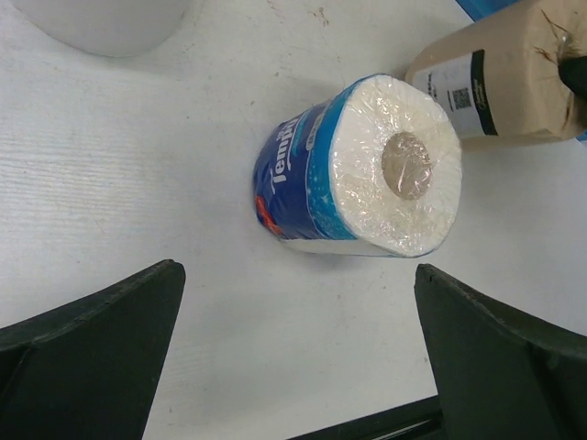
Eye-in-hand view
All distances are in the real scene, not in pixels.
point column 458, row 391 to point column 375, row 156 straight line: 14.3 cm
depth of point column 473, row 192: 42.8 cm
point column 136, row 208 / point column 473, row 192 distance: 34.4 cm
